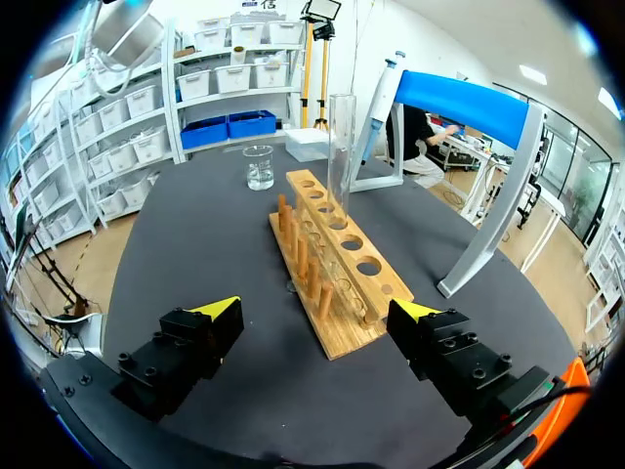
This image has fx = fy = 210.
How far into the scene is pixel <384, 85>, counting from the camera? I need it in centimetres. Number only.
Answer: 27.2
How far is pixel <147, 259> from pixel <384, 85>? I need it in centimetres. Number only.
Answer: 49.2
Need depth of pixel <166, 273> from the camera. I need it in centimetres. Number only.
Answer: 24.3
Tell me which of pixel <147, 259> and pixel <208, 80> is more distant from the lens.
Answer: pixel <208, 80>
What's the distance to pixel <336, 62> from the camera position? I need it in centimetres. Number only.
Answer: 183.2
